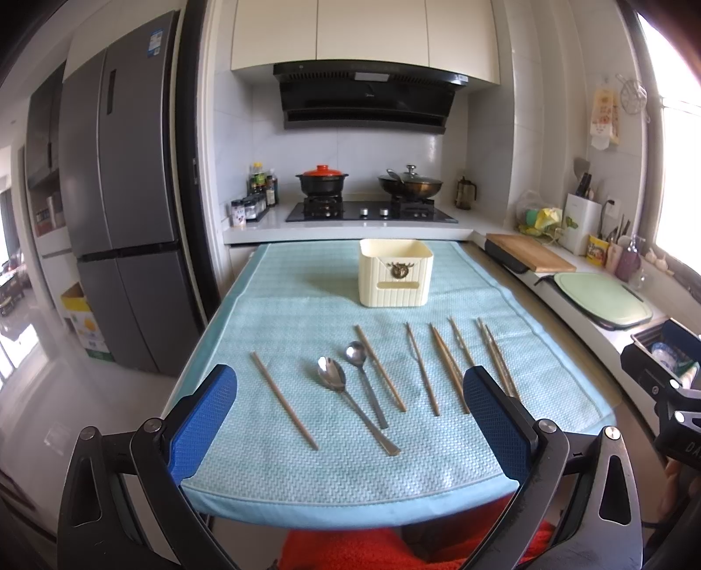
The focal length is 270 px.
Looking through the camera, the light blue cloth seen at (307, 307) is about 636 mm away.
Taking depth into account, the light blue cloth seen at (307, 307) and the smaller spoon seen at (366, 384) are 271 mm apart.
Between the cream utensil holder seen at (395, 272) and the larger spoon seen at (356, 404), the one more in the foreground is the larger spoon.
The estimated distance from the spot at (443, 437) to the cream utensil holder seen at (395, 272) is 364 mm.
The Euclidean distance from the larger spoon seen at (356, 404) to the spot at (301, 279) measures 455 mm.
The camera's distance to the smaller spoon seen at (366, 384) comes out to 425 mm.
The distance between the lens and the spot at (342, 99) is 1118 mm.
